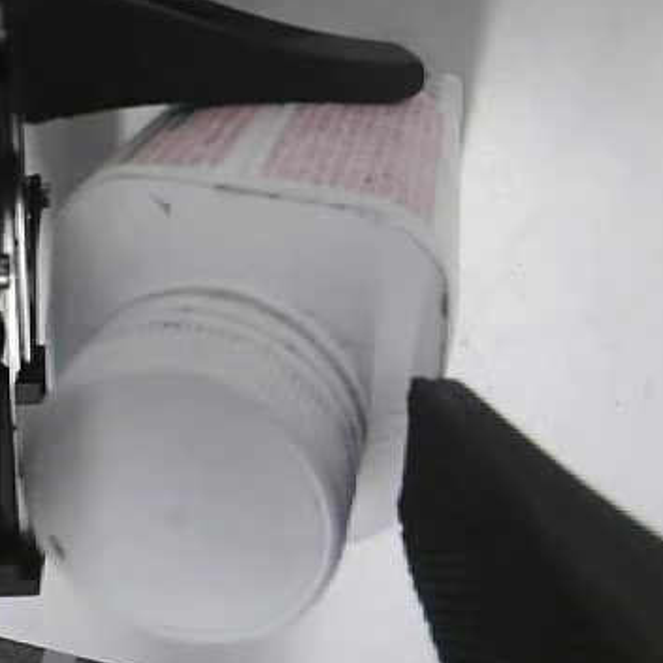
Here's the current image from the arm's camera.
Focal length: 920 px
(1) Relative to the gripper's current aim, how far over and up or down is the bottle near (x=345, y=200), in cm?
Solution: Shift it 2.0 centimeters right and 3.1 centimeters up.
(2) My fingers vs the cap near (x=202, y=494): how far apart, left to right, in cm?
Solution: 0.1 centimeters right or so.
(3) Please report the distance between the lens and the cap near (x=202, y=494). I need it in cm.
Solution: That's 10.1 centimeters.
